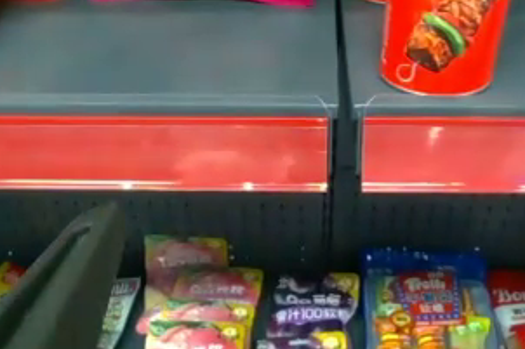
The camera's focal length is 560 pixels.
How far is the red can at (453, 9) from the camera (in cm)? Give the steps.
Actual size ≈ 6.1 cm
Opposite edges: (388, 2), (506, 15)
Apparent size = √((506 − 388)² + (15 − 2)²) = 119 px
Depth = focal length × actual size ÷ apparent size = 560 × 6.1 ÷ 119 = 28.7 cm
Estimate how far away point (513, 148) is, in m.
0.294
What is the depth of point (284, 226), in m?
0.742
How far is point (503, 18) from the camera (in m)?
0.289
